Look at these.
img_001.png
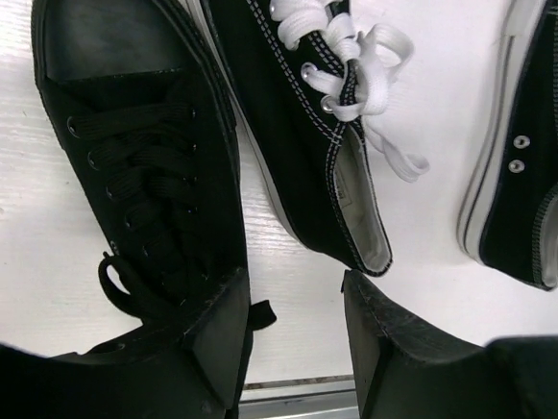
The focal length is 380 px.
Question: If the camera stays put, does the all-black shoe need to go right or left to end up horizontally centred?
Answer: Right.

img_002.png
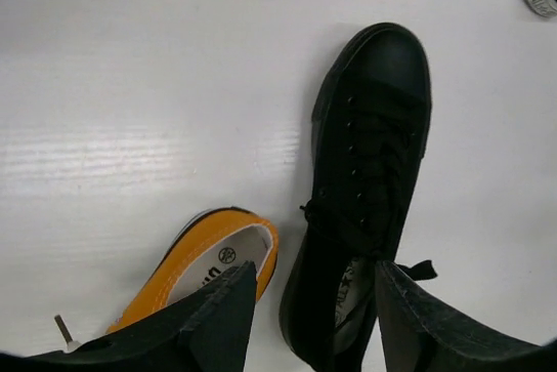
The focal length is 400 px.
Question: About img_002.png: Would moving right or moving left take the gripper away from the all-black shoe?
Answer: Left.

